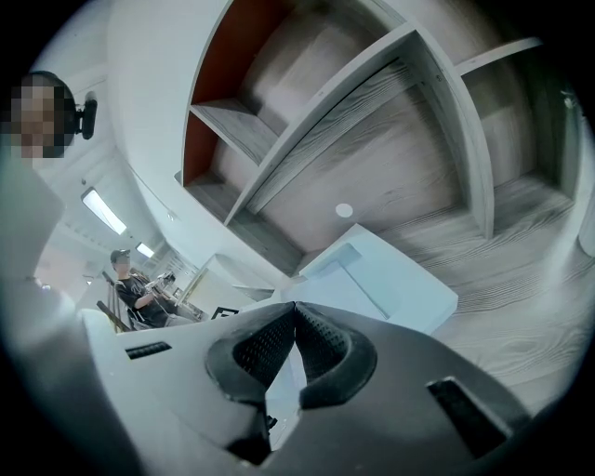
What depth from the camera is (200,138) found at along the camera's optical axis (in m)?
0.290

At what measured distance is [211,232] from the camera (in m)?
0.988

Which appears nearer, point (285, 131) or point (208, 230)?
point (285, 131)

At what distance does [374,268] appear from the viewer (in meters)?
0.275

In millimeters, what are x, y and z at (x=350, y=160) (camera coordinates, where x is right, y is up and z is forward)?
(118, 168, 282)

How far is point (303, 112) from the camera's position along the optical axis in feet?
0.488

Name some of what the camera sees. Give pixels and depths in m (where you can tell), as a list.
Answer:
- person [139,291]
- folder [381,280]: 0.246 m

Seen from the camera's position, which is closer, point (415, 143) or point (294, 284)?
point (415, 143)

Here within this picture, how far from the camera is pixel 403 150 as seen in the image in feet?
0.717

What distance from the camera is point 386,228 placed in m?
0.366

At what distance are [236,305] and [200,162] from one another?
998 mm

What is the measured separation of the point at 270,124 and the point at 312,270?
42.3 centimetres

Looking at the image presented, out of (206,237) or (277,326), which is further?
(206,237)

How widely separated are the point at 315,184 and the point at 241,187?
0.287 m

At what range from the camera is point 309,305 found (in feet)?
0.331

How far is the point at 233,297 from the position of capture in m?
0.978

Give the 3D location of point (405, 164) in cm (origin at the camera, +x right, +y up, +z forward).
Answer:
(22.7, 15.0, 23.5)

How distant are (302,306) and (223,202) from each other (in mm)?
508
